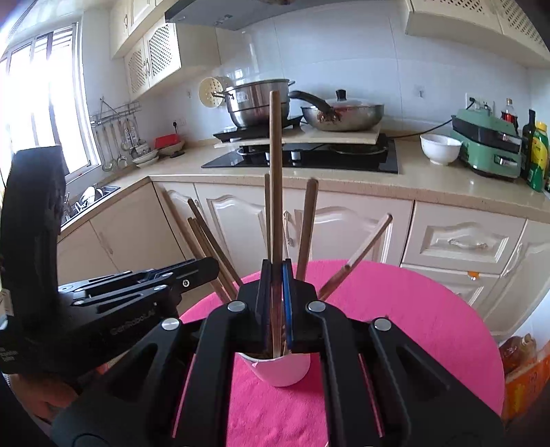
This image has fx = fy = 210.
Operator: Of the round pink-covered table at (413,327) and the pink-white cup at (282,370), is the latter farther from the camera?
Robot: no
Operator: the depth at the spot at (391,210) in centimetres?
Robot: 48.9 centimeters
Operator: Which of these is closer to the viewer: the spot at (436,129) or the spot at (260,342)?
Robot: the spot at (260,342)
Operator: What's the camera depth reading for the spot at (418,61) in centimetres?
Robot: 59.6 centimeters
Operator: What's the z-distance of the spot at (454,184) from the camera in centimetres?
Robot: 40.4 centimeters
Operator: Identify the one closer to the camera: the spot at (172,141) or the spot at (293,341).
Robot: the spot at (293,341)
